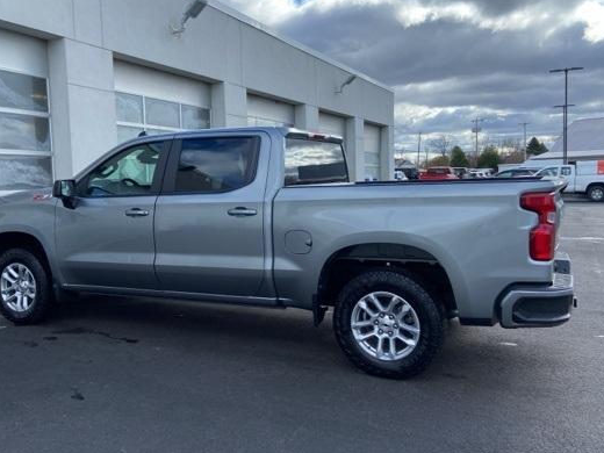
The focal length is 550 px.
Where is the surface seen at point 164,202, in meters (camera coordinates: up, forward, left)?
(0.22, 5.07, 1.29)

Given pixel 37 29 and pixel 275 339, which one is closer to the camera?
pixel 275 339

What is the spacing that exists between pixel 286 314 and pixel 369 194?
254 centimetres

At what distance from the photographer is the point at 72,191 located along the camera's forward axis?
5445 millimetres

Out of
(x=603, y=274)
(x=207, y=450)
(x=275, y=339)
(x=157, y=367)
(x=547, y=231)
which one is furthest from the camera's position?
(x=603, y=274)

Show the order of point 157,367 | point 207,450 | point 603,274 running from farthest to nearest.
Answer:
point 603,274 → point 157,367 → point 207,450

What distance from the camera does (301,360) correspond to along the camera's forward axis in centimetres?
478

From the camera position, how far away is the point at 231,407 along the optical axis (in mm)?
3828

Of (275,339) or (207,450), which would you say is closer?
(207,450)

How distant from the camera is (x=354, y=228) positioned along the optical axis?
169 inches

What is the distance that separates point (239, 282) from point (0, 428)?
6.82 feet

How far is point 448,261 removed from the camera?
160 inches

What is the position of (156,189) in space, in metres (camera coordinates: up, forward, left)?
(0.35, 5.18, 1.39)

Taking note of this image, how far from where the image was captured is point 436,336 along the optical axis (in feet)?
13.5

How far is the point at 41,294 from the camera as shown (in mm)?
5664

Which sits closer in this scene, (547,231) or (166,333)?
(547,231)

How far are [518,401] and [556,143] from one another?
6627cm

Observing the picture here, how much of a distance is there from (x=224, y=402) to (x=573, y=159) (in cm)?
5786

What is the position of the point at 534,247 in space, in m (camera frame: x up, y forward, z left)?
(-0.15, 3.88, -1.60)

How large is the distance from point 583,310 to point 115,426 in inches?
209

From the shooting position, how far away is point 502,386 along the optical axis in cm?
424

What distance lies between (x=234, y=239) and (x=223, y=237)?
106 mm

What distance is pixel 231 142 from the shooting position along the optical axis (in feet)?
16.4
